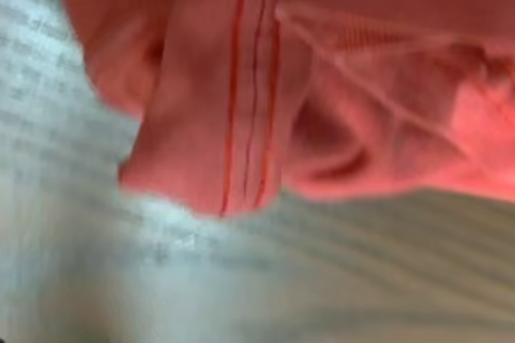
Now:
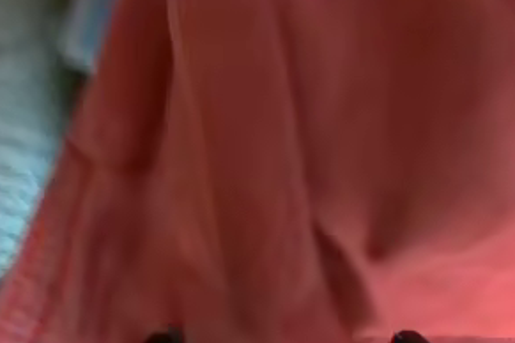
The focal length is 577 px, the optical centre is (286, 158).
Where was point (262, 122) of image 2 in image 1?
out of view
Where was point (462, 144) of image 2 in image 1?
out of view
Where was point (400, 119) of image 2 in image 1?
out of view
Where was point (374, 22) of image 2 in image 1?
out of view
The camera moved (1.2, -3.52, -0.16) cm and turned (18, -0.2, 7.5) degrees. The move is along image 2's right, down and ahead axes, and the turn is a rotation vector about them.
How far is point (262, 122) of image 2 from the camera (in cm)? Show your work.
In image 1: out of view, so can't triangulate
Depth by eye ≈ 11.3 cm
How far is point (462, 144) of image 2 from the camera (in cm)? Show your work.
In image 1: out of view, so can't triangulate
Depth by eye ≈ 12.3 cm
